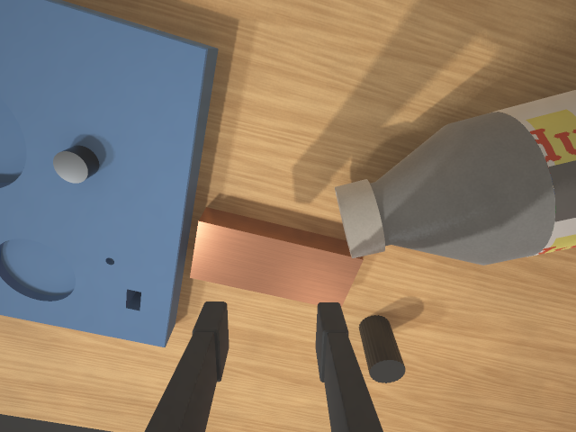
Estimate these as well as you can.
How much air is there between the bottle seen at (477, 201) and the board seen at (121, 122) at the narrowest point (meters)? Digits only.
0.059
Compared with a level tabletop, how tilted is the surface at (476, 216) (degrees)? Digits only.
28
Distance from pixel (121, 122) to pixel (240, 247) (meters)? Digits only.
0.072
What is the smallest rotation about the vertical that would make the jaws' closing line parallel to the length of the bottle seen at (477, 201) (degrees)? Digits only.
17
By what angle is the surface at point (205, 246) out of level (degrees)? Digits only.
0
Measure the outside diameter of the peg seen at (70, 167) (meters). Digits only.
0.013
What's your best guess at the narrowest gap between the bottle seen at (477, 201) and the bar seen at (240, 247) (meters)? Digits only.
0.013
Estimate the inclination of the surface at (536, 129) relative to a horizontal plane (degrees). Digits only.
62
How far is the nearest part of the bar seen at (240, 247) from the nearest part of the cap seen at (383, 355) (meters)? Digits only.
0.028
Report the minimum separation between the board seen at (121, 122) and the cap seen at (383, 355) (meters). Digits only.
0.109
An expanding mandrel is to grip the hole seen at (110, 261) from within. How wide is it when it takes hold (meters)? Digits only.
0.004
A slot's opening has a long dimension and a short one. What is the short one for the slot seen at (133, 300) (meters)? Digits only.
0.007
